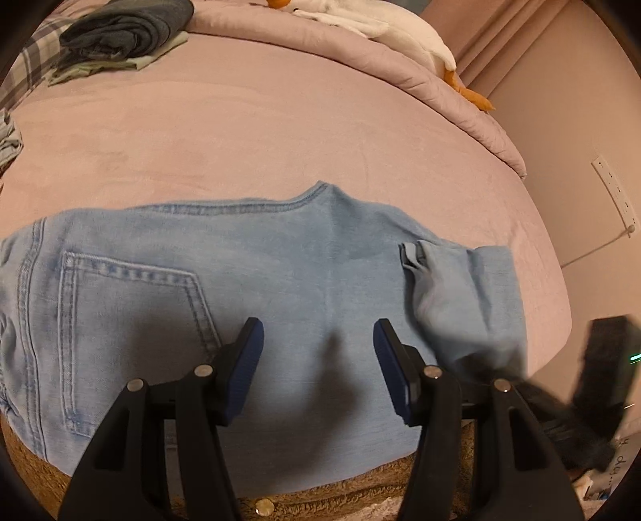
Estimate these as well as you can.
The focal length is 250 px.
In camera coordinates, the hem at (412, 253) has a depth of 199 mm.
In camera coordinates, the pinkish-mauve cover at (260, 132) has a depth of 216 mm.
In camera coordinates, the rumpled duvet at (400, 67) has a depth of 438 mm.
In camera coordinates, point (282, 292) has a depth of 153 mm.
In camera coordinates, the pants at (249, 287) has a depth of 143 mm.
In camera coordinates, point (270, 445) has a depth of 108 mm.
